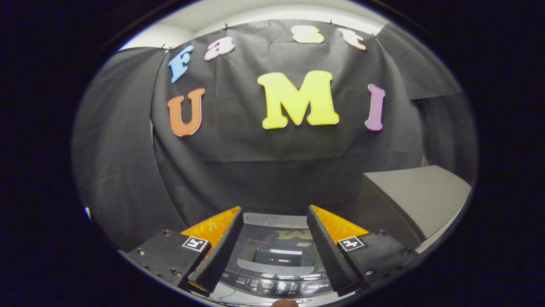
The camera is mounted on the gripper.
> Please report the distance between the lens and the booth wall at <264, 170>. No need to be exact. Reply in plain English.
The camera is separated from the booth wall at <264, 170> by 66 cm.
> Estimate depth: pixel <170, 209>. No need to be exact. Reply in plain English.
Along the camera's viewing axis, pixel <170, 209> is 71 cm out.
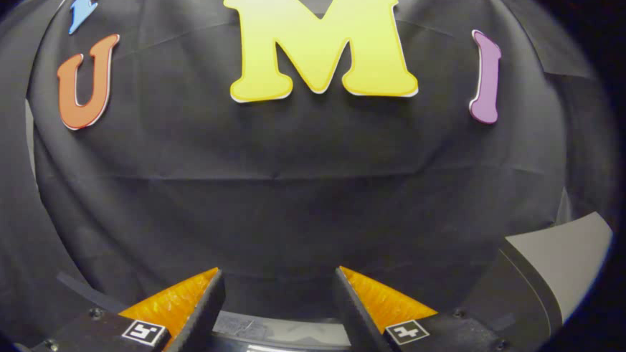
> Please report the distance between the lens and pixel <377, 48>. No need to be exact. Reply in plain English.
The camera is separated from pixel <377, 48> by 35 cm.
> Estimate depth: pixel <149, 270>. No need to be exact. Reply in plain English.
Along the camera's viewing axis, pixel <149, 270> is 52 cm out.
